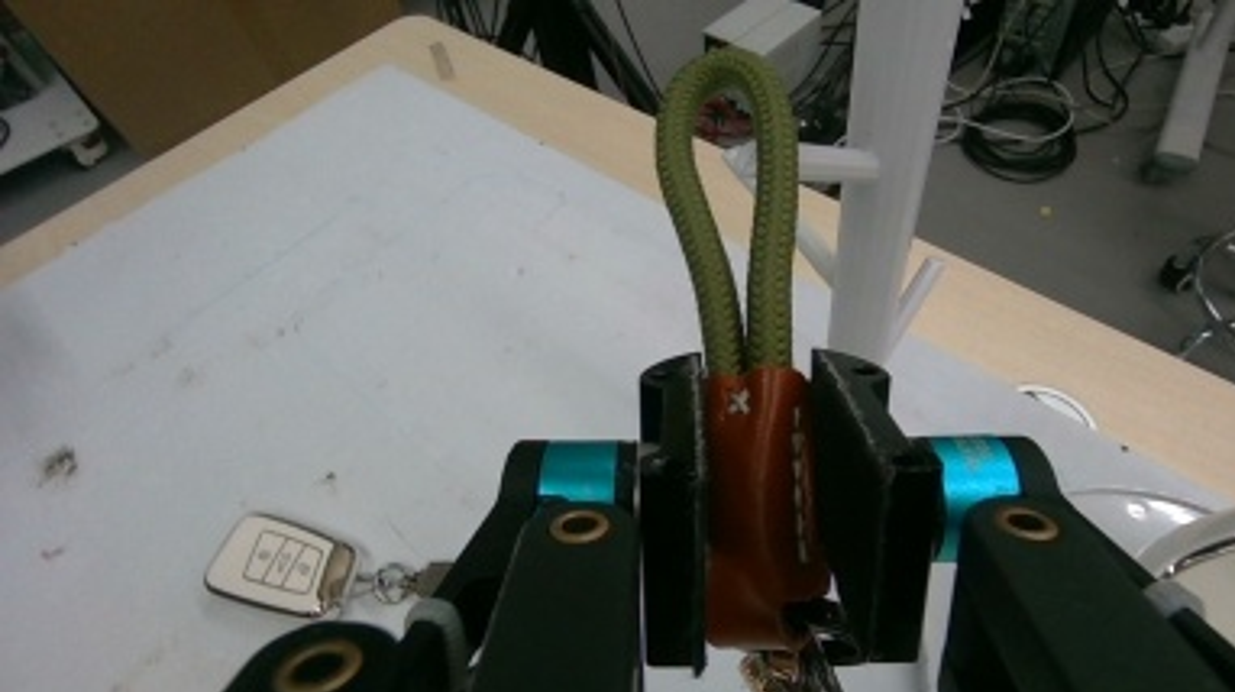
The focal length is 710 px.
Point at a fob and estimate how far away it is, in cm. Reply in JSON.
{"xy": [282, 570], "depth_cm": 30.6}
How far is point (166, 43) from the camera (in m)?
1.263
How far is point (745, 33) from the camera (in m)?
1.424
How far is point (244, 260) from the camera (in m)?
0.449
